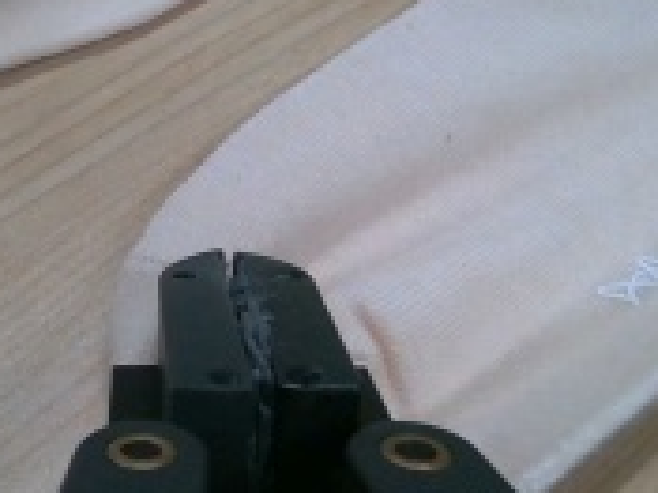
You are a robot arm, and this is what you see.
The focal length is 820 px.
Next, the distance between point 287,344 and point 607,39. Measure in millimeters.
91 millimeters.
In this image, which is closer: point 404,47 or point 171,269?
Point 171,269.
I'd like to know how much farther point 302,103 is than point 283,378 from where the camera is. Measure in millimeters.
47 millimeters.
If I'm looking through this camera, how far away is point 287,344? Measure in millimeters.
86 millimeters.
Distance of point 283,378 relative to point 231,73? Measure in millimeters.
77 millimeters.
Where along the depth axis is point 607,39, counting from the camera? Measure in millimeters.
149 millimeters.
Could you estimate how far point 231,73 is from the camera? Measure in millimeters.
143 millimeters.
